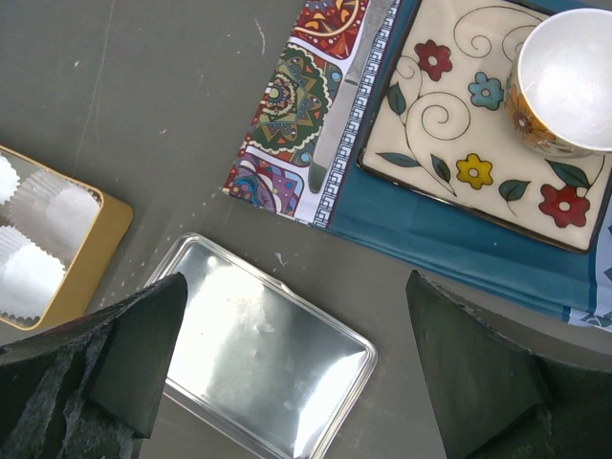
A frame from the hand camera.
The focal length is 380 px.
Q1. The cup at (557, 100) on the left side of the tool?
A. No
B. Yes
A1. A

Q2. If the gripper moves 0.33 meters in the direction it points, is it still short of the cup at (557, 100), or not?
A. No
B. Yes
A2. A

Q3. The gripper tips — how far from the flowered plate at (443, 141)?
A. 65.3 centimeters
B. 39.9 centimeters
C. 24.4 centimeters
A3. C

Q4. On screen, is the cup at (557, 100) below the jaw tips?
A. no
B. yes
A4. A

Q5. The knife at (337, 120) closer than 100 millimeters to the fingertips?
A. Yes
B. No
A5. B

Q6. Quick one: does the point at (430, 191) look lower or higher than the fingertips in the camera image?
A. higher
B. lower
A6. A

